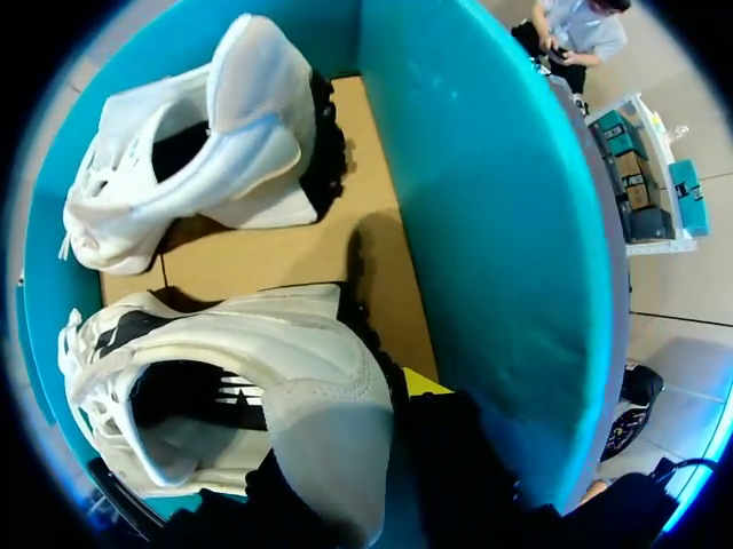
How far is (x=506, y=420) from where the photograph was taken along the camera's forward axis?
0.252 ft

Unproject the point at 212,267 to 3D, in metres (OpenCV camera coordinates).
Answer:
(-0.131, -0.011, 0.152)

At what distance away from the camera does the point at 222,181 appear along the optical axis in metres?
0.078

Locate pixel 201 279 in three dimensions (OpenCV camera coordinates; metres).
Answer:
(-0.143, -0.001, 0.151)

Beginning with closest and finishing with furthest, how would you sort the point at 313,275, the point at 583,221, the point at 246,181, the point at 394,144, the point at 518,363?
1. the point at 583,221
2. the point at 518,363
3. the point at 246,181
4. the point at 394,144
5. the point at 313,275

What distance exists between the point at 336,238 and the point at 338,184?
0.037 m

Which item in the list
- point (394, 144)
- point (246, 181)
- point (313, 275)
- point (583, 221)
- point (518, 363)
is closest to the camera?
point (583, 221)

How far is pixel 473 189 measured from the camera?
6.9cm

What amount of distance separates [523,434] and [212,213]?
0.643ft

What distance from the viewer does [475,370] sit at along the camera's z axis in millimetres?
103

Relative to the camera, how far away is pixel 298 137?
86 mm

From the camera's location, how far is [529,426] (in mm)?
61

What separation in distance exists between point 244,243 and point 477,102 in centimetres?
16.6

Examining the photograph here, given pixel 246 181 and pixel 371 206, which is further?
pixel 371 206

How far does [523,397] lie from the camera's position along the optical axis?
0.064m

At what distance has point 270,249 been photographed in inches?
6.17

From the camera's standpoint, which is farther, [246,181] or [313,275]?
[313,275]

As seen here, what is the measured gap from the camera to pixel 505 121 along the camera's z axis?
4.3 cm

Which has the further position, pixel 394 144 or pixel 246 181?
pixel 394 144

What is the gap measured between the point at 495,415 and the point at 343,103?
9.13 inches

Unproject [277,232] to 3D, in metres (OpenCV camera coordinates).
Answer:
(-0.074, -0.034, 0.157)

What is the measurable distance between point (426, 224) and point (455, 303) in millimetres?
43

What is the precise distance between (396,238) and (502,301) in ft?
0.347
